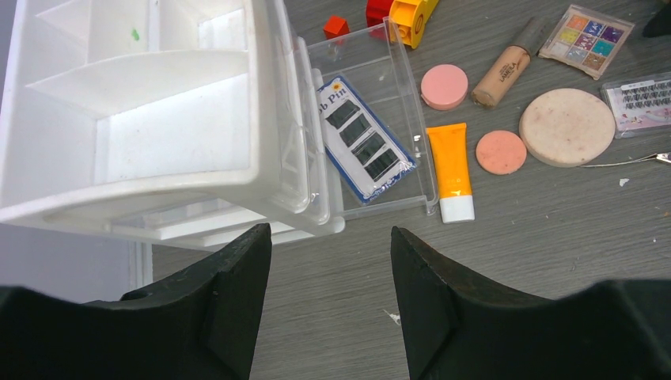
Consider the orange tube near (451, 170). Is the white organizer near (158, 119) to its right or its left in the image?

left

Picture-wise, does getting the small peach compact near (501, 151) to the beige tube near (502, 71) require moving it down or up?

up

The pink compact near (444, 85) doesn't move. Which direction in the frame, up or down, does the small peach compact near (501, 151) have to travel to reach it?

up

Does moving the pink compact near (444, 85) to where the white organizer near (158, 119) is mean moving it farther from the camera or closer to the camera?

closer

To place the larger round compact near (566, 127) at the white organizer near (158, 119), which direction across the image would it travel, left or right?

left

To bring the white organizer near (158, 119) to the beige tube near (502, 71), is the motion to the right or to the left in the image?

right

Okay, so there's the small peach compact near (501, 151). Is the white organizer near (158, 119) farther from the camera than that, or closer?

closer

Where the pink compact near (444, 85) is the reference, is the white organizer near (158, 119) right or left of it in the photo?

left

